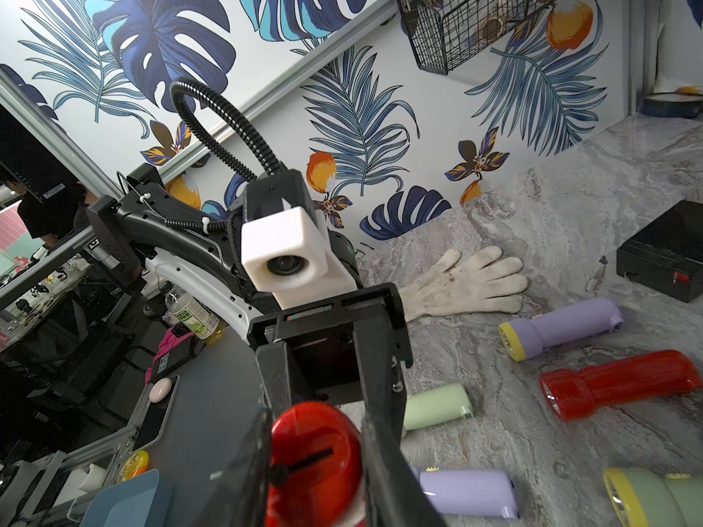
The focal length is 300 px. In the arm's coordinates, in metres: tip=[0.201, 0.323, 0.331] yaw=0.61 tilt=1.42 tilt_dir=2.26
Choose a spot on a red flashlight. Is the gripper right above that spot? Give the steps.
Red flashlight: at (658, 374)
Going straight down, the gripper lands: below the picture
Error right in the picture ≈ 0.210 m
Error up in the picture ≈ 0.122 m
Picture right, in the arm's axes = (cos(yaw), sin(yaw)) = (cos(0.61), sin(0.61)) = (0.820, 0.573)
Picture up, in the arm's axes = (-sin(yaw), cos(yaw)) = (-0.573, 0.820)
Move = error right · picture right + error up · picture up = 0.210 · (0.820, 0.573) + 0.122 · (-0.573, 0.820) = (0.102, 0.220) m
New position = tip + move = (0.201, 0.323) + (0.102, 0.220) = (0.303, 0.543) m
Length of the move = √(0.102² + 0.220²) = 0.242 m
Lined up (within 0.02 m)? 0.242 ≥ 0.02, so no
